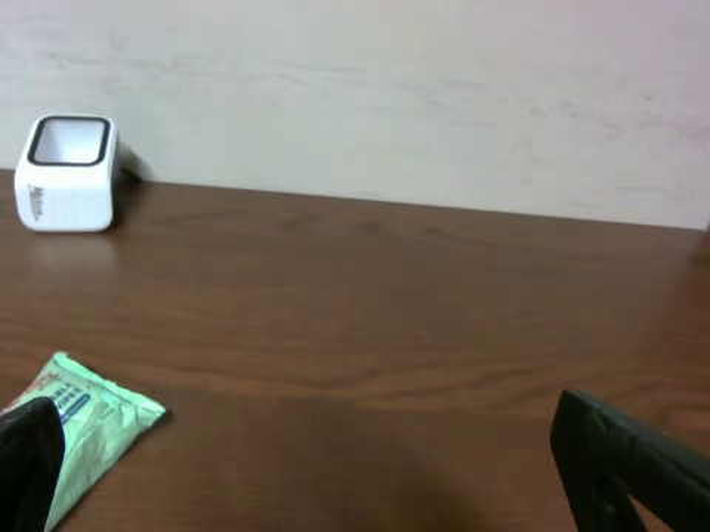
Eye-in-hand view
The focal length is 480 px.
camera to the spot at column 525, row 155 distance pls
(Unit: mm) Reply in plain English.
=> The distance between the lens and the spot at column 525, row 155 is 611 millimeters.
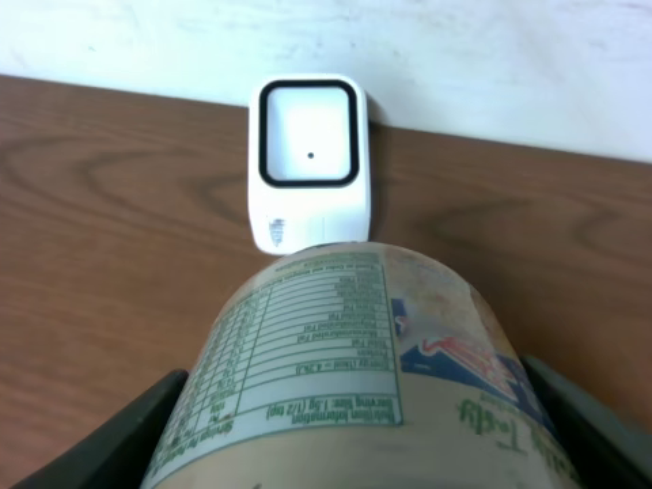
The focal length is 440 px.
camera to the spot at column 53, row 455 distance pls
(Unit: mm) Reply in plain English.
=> The distance between the lens and the spot at column 53, row 455 is 297 millimeters.
